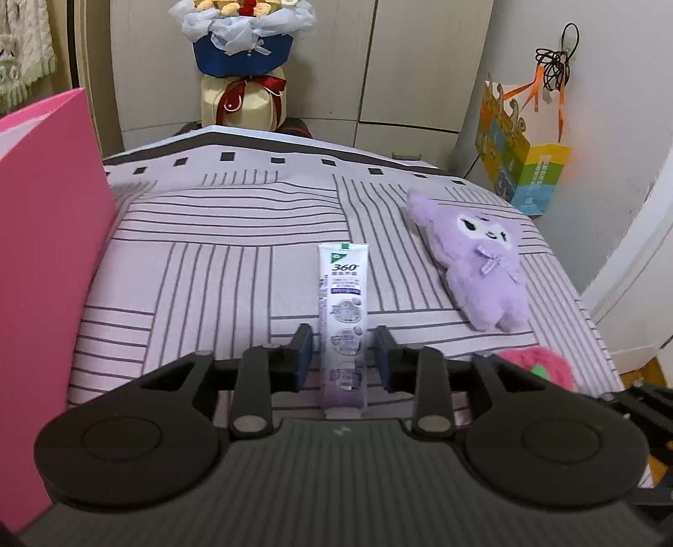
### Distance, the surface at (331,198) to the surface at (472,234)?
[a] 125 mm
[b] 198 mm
a

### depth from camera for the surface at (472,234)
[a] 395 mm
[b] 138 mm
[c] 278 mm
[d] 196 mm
d

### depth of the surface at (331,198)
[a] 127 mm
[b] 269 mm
b

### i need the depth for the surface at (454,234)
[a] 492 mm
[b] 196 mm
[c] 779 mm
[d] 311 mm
b

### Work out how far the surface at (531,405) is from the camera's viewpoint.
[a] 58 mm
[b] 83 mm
a

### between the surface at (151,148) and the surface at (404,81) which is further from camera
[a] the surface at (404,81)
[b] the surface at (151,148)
a

